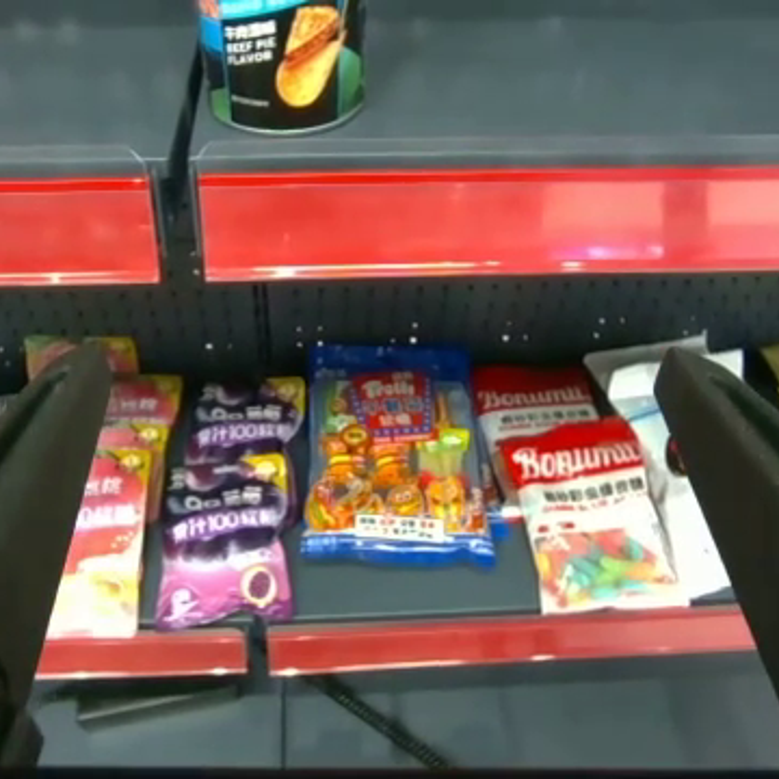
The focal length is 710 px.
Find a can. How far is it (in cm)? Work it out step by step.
Pixel: (280, 44)
Edges: (204, 67), (362, 67)
Size in the image = 362 - 204 = 158 px
Real size ≈ 6.0 cm
Depth = focal length · real size / size in the image = 710 · 6.0 / 158 = 27.0 cm
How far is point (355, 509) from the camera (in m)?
0.588
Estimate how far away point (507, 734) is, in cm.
86.3
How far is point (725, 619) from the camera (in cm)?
57.9
